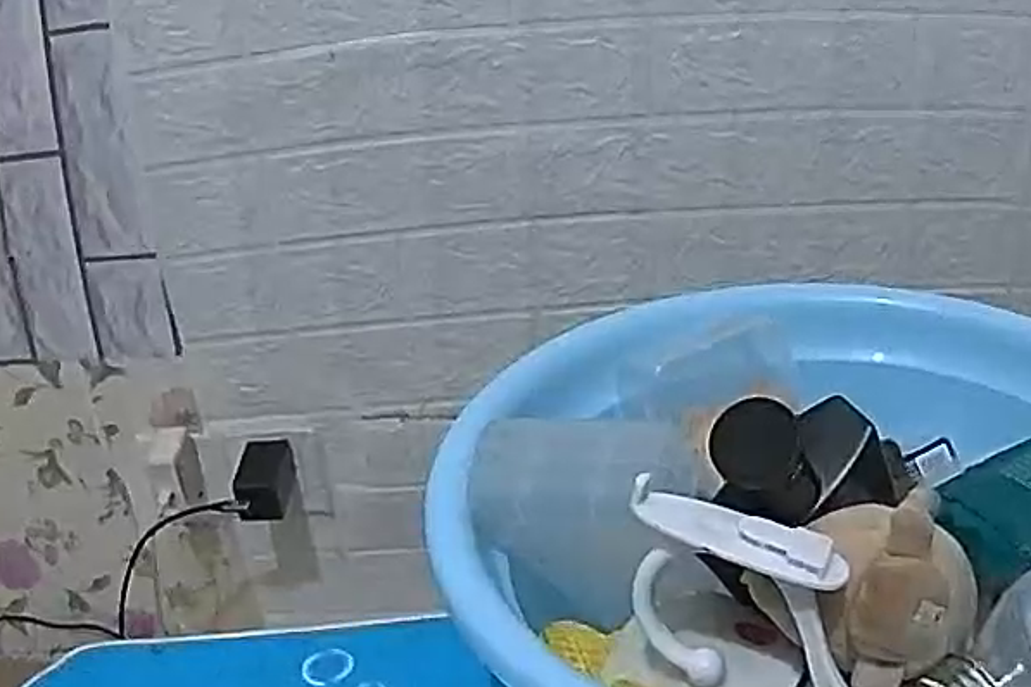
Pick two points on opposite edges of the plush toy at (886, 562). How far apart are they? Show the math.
Physical size ≈ 4.5 cm
Edge pixels: (868, 504), (921, 672)
Apparent size = sqrt((921 - 868)^2 + (672 - 504)^2) = 176 px
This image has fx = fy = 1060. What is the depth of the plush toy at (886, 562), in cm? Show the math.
Depth = focal length * physical size / apparent size = 1060 * 4.5 / 176 = 27.1 cm
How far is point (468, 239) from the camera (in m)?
0.791
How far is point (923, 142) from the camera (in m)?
0.770
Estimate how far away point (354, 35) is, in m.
0.697
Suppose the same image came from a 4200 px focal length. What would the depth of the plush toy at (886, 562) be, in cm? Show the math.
Depth = focal length * physical size / apparent size = 4200 * 4.5 / 176 = 107.4 cm
